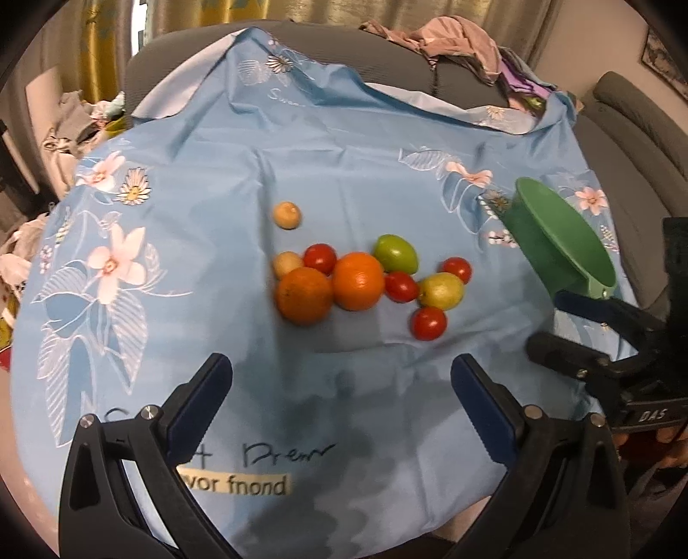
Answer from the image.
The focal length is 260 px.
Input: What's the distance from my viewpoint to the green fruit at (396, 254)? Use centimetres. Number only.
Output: 22.6
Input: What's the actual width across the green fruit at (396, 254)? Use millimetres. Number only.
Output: 42
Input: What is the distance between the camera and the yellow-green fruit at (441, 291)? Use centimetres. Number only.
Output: 20.6
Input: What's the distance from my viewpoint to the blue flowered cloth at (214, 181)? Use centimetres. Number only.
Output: 24.6
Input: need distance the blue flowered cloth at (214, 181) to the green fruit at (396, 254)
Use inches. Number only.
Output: 8.1
